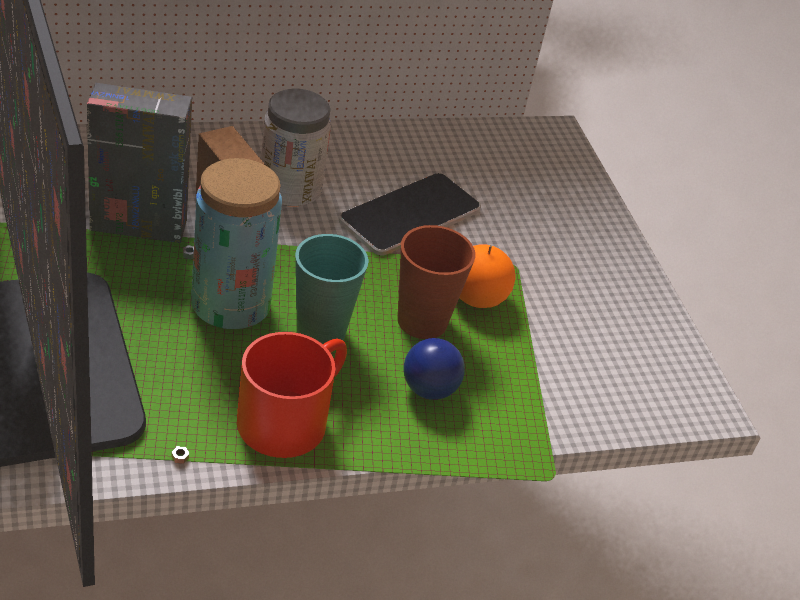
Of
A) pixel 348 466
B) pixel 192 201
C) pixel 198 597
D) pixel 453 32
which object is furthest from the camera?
pixel 198 597

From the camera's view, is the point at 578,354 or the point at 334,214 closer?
the point at 578,354

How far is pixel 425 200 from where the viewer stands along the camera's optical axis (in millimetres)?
1376

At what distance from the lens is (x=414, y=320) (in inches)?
47.56

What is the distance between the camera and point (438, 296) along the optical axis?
1.178m

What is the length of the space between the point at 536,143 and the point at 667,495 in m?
0.879

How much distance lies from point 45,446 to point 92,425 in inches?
1.73

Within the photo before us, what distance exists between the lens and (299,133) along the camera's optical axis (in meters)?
1.281

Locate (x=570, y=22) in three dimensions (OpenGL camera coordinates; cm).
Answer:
(45.3, 73.8, -332.3)

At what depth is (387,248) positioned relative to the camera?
1.306 m

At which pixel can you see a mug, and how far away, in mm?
(287, 376), 1130 mm

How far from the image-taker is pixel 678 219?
108.00 inches

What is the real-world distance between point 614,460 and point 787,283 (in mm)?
1603

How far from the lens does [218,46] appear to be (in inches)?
61.47

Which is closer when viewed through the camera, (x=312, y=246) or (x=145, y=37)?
(x=312, y=246)

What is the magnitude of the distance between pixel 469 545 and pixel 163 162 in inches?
40.00

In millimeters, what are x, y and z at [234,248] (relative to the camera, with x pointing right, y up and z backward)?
(-148, 46, -1120)

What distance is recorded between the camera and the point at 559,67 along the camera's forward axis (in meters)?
3.144

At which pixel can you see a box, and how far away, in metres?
(138, 162), 1.209 metres
